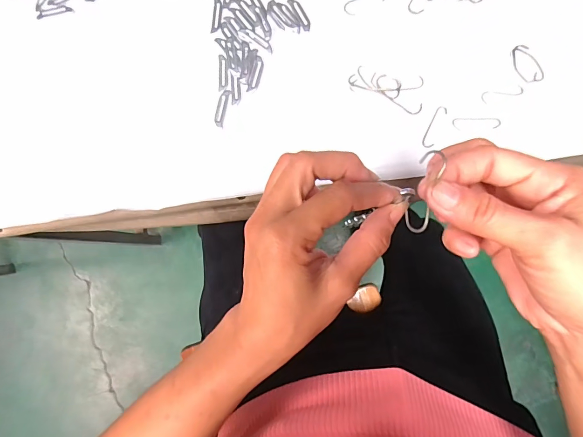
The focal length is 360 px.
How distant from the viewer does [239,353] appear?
0.690ft

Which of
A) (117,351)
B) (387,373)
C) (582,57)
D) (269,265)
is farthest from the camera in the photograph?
(117,351)

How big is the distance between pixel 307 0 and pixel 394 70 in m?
0.12

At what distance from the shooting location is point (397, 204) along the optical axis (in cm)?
20.3

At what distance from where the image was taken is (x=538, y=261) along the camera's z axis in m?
0.16

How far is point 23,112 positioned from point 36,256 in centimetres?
91.8

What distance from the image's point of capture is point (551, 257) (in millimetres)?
158

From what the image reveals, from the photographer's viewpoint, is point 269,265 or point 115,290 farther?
point 115,290

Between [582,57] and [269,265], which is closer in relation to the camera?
[269,265]

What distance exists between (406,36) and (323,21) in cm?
8.3

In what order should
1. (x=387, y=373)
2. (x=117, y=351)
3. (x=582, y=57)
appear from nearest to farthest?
(x=387, y=373) < (x=582, y=57) < (x=117, y=351)

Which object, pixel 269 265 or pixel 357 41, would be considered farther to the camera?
pixel 357 41

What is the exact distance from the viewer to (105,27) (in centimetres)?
37.3

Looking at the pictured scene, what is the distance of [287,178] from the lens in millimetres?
195

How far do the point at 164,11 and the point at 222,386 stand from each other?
1.196 feet

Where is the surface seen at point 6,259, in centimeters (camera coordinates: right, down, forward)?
(-89.7, 13.0, 109.6)

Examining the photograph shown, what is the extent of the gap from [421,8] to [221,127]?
230 millimetres

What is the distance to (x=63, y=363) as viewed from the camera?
44.06 inches

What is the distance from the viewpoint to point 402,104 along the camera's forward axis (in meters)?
0.35

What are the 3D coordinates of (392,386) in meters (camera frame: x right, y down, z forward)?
(0.082, 0.138, 0.299)

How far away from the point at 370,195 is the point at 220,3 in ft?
0.97

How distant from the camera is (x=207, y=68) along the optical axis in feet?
1.19

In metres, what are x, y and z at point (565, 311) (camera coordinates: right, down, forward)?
(0.122, 0.041, 0.165)
